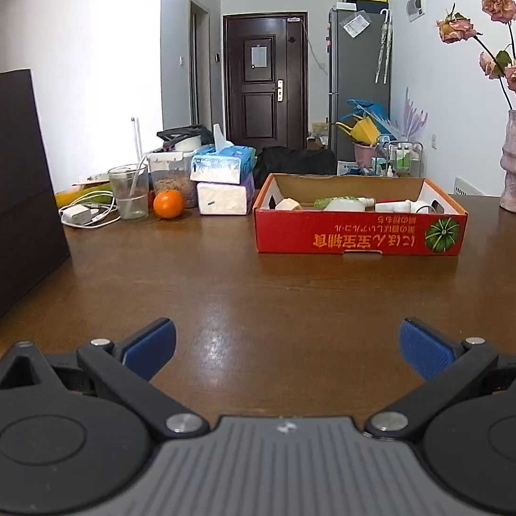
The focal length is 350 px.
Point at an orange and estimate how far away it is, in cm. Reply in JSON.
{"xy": [168, 206], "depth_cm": 65.2}
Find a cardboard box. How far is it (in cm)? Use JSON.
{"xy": [309, 231], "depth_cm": 50.9}
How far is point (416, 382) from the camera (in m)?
0.284
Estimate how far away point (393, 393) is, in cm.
27.6
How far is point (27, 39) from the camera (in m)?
2.319
